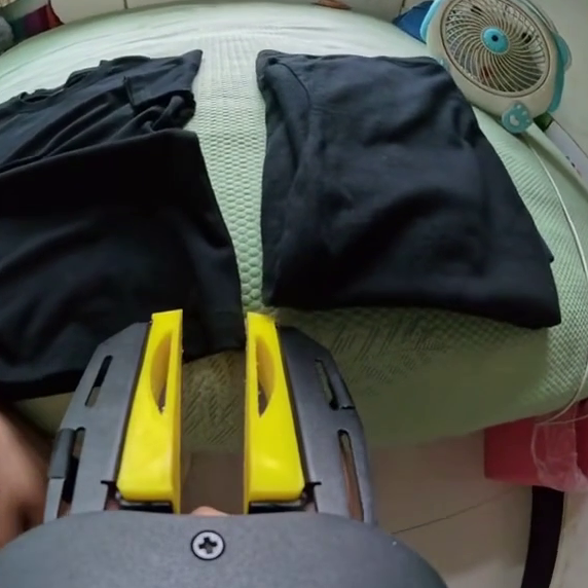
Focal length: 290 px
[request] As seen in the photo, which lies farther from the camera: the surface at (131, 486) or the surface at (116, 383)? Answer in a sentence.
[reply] The more distant is the surface at (116, 383).
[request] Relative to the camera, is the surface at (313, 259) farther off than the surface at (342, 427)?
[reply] yes
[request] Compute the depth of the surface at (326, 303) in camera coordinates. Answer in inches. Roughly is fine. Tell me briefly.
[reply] 6 in or so.
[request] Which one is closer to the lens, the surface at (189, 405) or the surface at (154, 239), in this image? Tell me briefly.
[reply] The surface at (189, 405).
